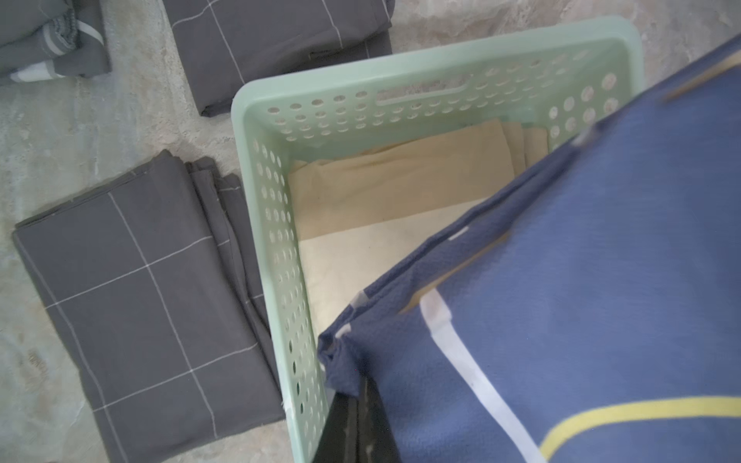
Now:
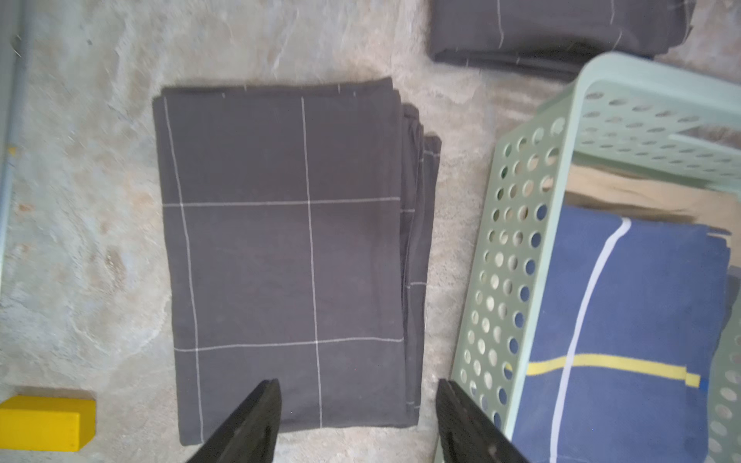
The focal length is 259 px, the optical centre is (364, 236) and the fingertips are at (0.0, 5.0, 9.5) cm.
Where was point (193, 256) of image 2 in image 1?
[79, 337]
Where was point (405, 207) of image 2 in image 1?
[219, 241]
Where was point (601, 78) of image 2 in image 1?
[251, 103]
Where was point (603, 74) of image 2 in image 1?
[249, 100]
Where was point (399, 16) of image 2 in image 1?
[172, 93]
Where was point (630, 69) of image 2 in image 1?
[272, 87]
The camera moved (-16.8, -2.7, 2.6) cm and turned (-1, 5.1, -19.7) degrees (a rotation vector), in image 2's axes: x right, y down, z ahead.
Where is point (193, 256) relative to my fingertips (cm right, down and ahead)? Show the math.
In image 1: (79, 337)
Lens distortion: small
Corrected for the turn = (79, 337) rotated by (1, -5.1, 19.7) degrees = (4, 226)
Shift in x = 4 - 193 = -189 px
Pixels from centre = 4 - 364 = -360 px
Depth = (focal length * move right - pixels from centre * move ahead) / shift = (259 * (-16.8) - (-360) * 2.6) / (-189) = (-4351.2 - (-936)) / (-189) = -3415.2 / (-189) = 18.1 cm
Right of the camera = (x - centre x) * depth / focal length = (193 - 364) * 18.1 / 259 = -12.0 cm
Down from the camera = (y - centre y) * depth / focal length = (256 - 236) * 18.1 / 259 = 1.4 cm
From the fingertips = (right, down, depth) - fingertips = (-12.0, 1.4, 18.1) - (0.0, 5.0, 9.5) = (-12.0, -3.6, 8.6) cm
Between the fingers? no
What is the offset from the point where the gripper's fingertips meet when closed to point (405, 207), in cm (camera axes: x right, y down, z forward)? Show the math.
In image 1: (219, 241)
Lens distortion: small
Corrected for the turn = (219, 241) rotated by (1, -5.1, 19.7) degrees = (195, 181)
Shift in x = 195 - 405 = -210 px
Pixels from centre = 195 - 364 = -169 px
Depth = (focal length * move right - pixels from centre * move ahead) / shift = (259 * (-16.8) - (-169) * 2.6) / (-210) = (-4351.2 - (-439.4)) / (-210) = -3911.8 / (-210) = 18.6 cm
Right of the camera = (x - centre x) * depth / focal length = (405 - 364) * 18.6 / 259 = 2.9 cm
Down from the camera = (y - centre y) * depth / focal length = (207 - 236) * 18.6 / 259 = -2.1 cm
From the fingertips = (right, down, depth) - fingertips = (2.9, -2.1, 18.6) - (0.0, 5.0, 9.5) = (2.9, -7.1, 9.1) cm
Between the fingers? no
